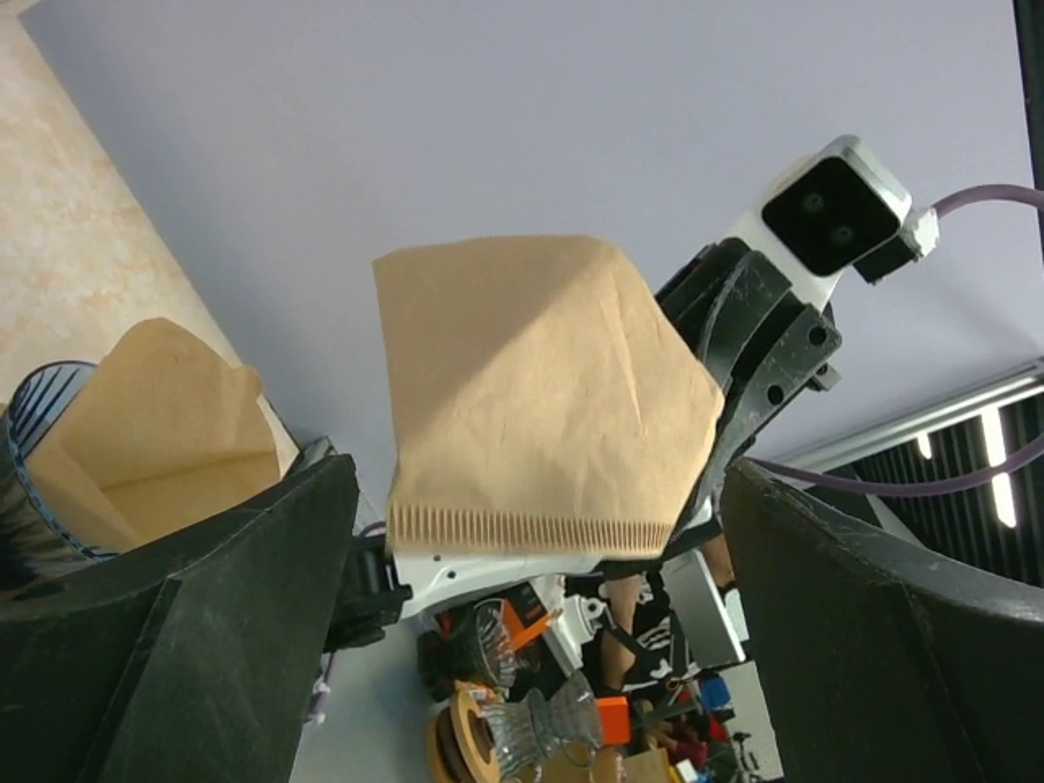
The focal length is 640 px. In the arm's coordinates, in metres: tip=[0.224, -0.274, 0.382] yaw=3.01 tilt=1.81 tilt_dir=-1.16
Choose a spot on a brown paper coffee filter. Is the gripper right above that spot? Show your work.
Brown paper coffee filter: pixel (557, 411)
Where the gripper would land: (534, 474)
Offset right in the picture ≈ -0.009 m, after correcting for the viewing angle (in raw pixels, the point is right of the landing spot)
Offset up in the picture ≈ 0.011 m
Picture right, in the arm's axes = (cos(yaw), sin(yaw)) = (cos(3.01), sin(3.01)) = (-0.991, 0.131)
Picture up, in the arm's axes = (-sin(yaw), cos(yaw)) = (-0.131, -0.991)
Move = offset right × picture right + offset up × picture up = -0.009 × (-0.991, 0.131) + 0.011 × (-0.131, -0.991) = (0.007, -0.012) m
New position = tip + move = (0.224, -0.274) + (0.007, -0.012) = (0.231, -0.286) m
Distance to move = √(0.007² + (-0.012)²) = 0.014 m
Lined up (within 0.02 m)? 0.014 < 0.02, so yes
